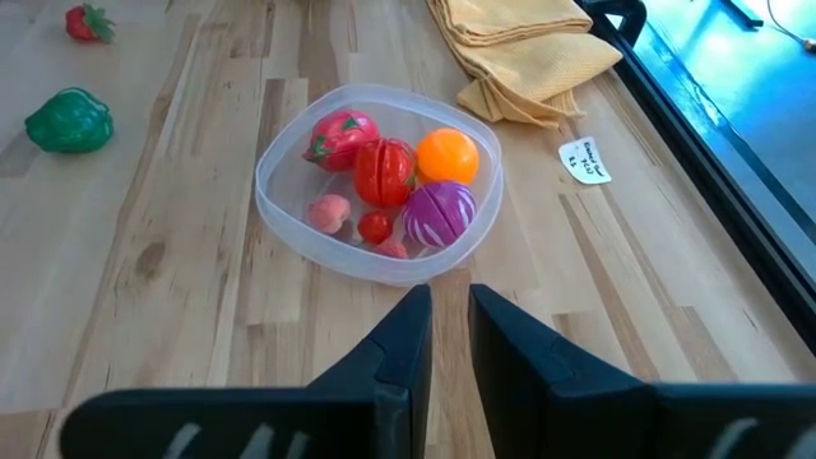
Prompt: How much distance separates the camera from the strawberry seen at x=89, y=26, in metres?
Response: It's 0.446 m away.

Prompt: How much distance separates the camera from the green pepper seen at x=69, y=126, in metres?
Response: It's 0.337 m away.

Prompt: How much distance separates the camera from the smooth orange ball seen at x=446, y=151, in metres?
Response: It's 0.333 m away.

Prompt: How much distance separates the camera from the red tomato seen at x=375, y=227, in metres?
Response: It's 0.318 m away.

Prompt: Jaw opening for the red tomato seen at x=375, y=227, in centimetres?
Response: Somewhere near 2.5 cm.

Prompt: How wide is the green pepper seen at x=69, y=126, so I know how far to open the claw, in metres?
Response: Something like 0.060 m.

